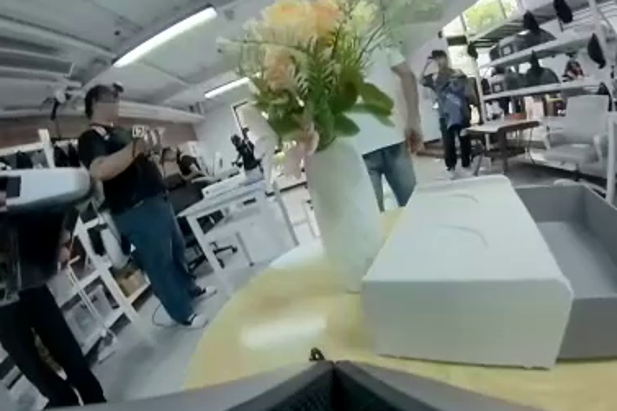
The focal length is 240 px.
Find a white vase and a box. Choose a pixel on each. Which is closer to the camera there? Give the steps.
White vase: pixel (339, 184), depth ≈ 23.9 cm
Box: pixel (467, 282), depth ≈ 14.4 cm
Depths: 14.4 < 23.9
Answer: box
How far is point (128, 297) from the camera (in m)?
2.08
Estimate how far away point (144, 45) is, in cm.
167.8
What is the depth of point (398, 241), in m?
0.23
